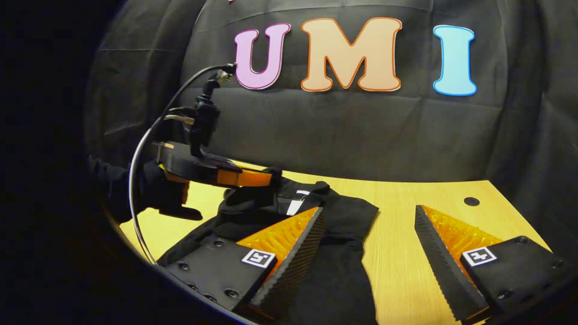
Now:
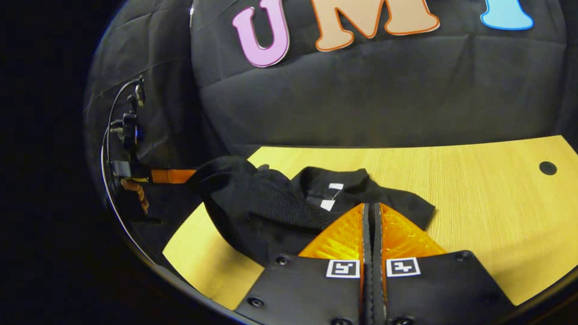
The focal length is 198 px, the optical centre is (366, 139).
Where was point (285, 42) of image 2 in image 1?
[275, 73]
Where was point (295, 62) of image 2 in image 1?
[278, 93]
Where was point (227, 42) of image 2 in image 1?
[223, 53]
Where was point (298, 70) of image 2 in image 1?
[279, 100]
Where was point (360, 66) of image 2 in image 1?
[331, 109]
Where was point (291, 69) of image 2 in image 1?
[273, 98]
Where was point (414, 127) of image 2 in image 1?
[363, 164]
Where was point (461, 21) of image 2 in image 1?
[417, 85]
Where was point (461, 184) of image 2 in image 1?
[397, 208]
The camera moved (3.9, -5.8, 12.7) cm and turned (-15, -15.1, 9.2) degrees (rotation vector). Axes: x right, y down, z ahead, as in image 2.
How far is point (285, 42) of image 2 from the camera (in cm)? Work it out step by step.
Same point in image 1: (275, 73)
Lens distortion: too large to triangulate
Estimated depth ~ 52.7 cm
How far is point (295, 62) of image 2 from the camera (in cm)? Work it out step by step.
Same point in image 1: (278, 93)
Lens distortion: too large to triangulate
Estimated depth ~ 55.9 cm
